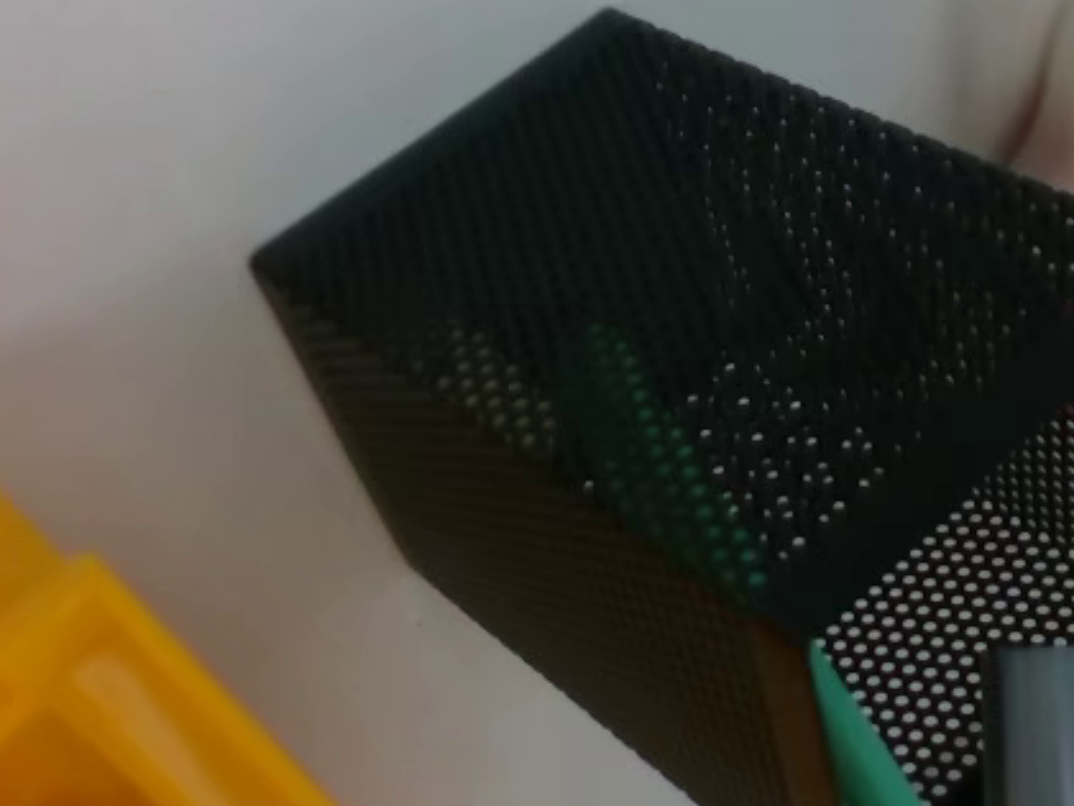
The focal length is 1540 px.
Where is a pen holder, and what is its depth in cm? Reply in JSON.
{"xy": [714, 377], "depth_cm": 18.3}
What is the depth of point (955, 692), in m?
0.230
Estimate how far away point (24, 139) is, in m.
0.191
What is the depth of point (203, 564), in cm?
23.9
